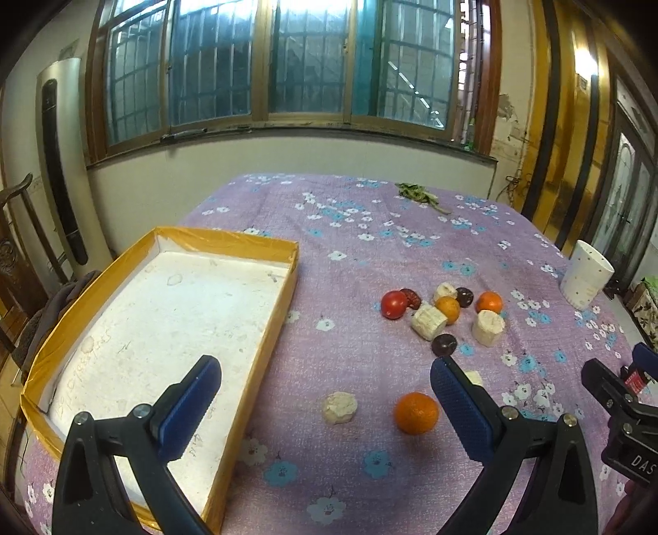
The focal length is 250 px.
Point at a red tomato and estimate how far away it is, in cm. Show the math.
Position in the image: (394, 301)
Opposite edges: (394, 290), (394, 319)
Apparent size = 319 − 290 = 29 px
Real size ≈ 3.0 cm
Depth = focal length × real size / apparent size = 250 × 3.0 / 29 = 25.9 cm
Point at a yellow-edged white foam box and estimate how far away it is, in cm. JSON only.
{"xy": [186, 294], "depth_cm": 26.9}
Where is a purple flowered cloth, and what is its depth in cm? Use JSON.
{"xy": [307, 476], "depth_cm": 14.0}
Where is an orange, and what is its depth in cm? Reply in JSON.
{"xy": [416, 411], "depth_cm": 15.7}
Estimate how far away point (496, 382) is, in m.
0.197
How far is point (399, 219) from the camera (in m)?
0.474
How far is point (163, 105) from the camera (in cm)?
103.2
